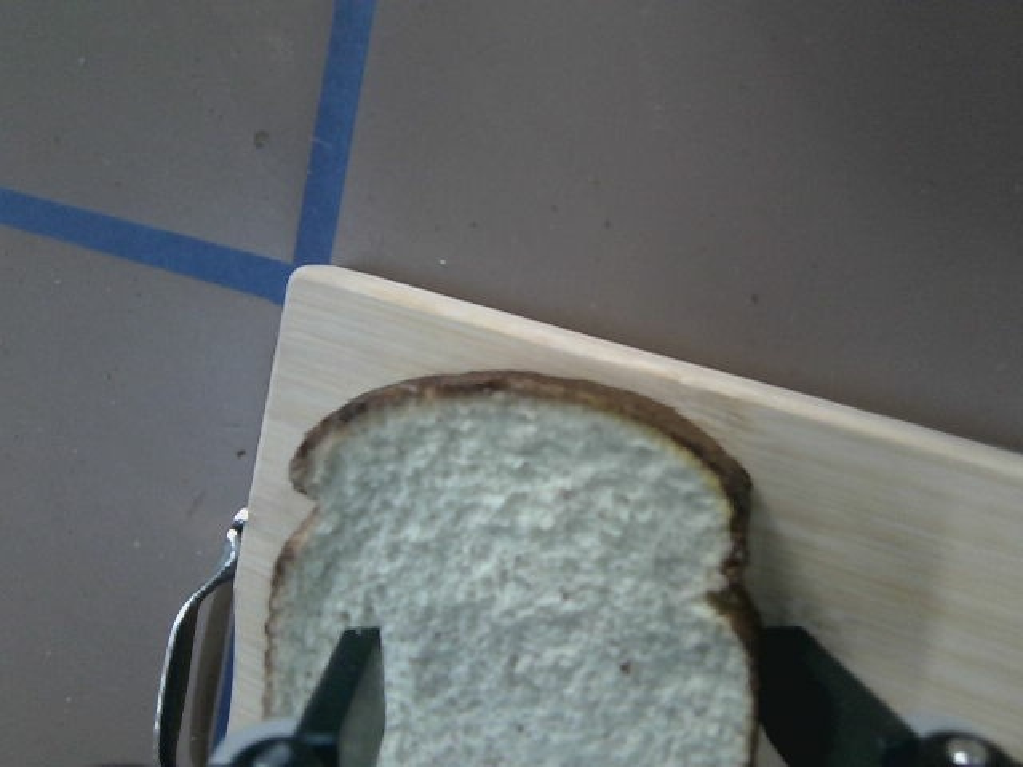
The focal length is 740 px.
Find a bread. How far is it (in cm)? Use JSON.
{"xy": [534, 531], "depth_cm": 13.6}
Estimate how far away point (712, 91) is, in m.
0.14
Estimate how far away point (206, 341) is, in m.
0.19
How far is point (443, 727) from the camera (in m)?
0.15
